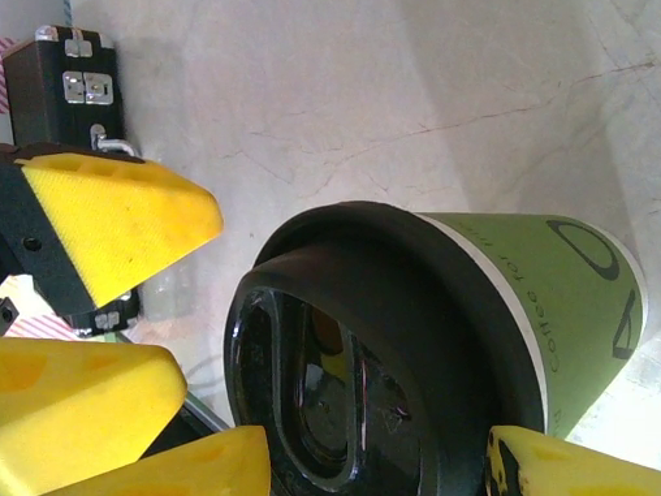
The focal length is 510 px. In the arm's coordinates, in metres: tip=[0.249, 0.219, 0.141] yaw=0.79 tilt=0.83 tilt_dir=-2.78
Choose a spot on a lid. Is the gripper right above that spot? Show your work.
Lid: pixel (349, 389)
Going straight down, the gripper lands at: (403, 439)
Offset right in the picture ≈ -0.013 m
Offset up in the picture ≈ 0.007 m
Picture right, in the arm's axes = (cos(yaw), sin(yaw)) = (cos(0.79), sin(0.79)) = (0.704, 0.710)
Picture up, in the arm's axes = (-sin(yaw), cos(yaw)) = (-0.710, 0.704)
Move = offset right × picture right + offset up × picture up = -0.013 × (0.704, 0.710) + 0.007 × (-0.710, 0.704) = (-0.014, -0.004) m
Goal = tip + move = (0.249, 0.219) + (-0.014, -0.004) = (0.235, 0.215) m
Length of the move = √((-0.014)² + (-0.004)²) = 0.015 m
Lined up (within 0.02 m)? 0.015 < 0.02, so yes
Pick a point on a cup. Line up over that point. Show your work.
Cup: pixel (570, 311)
Going straight down, the gripper lands at: (403, 439)
Offset right in the picture ≈ 0.011 m
Offset up in the picture ≈ 0.018 m
Picture right, in the arm's axes = (cos(yaw), sin(yaw)) = (cos(0.79), sin(0.79)) = (0.704, 0.710)
Picture up, in the arm's axes = (-sin(yaw), cos(yaw)) = (-0.710, 0.704)
Move = offset right × picture right + offset up × picture up = 0.011 × (0.704, 0.710) + 0.018 × (-0.710, 0.704) = (-0.005, 0.020) m
Goal = tip + move = (0.249, 0.219) + (-0.005, 0.020) = (0.244, 0.239) m
Length of the move = √((-0.005)² + 0.020²) = 0.021 m
Lined up already (within 0.02 m)? 0.021 ≥ 0.02, so no
